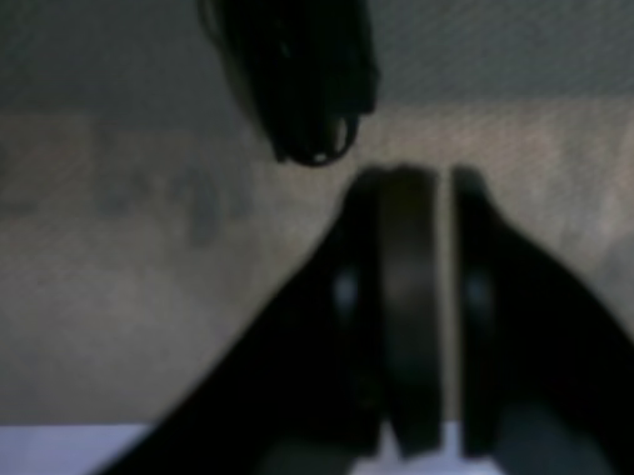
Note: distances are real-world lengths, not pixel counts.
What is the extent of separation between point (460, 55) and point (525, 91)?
71mm

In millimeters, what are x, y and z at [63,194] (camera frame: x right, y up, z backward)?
(-262, 44, -792)

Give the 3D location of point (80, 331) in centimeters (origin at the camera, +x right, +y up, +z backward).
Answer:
(-29.6, -12.4, -94.9)

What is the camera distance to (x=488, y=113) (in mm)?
635

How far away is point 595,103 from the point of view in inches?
24.12

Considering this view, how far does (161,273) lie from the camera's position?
2.815 ft

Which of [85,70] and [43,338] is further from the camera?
[43,338]

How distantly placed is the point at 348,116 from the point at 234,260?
0.901 feet

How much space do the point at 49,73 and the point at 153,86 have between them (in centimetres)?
9.2

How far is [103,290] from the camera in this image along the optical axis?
35.04 inches

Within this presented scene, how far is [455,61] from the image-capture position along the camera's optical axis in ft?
1.991

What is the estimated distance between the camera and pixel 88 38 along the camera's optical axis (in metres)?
0.662

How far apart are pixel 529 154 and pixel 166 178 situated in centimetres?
37.6

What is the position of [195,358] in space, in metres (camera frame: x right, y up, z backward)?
(-0.156, -0.164, -0.964)

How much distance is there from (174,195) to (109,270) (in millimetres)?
154

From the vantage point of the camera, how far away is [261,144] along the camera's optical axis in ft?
2.350

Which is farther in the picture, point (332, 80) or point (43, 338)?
point (43, 338)

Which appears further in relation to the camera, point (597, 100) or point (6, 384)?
point (6, 384)

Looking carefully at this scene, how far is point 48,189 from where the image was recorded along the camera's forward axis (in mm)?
788

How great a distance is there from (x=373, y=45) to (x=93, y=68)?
26.2 cm

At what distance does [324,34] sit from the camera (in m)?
0.570
